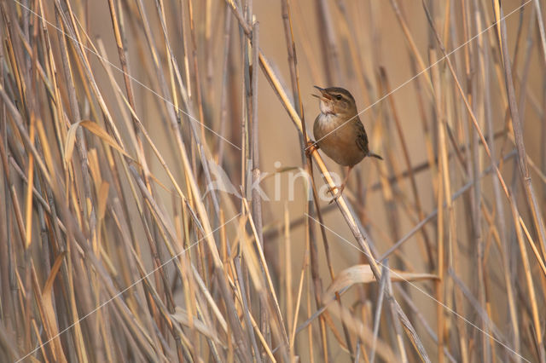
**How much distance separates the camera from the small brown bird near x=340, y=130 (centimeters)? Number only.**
72.1

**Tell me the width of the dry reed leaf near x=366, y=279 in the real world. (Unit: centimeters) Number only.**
1.4

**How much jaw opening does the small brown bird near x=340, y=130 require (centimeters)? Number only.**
4.6

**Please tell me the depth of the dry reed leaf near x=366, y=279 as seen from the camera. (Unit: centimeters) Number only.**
59.0

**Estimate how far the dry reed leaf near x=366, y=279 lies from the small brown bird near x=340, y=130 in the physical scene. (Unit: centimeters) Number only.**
18.0

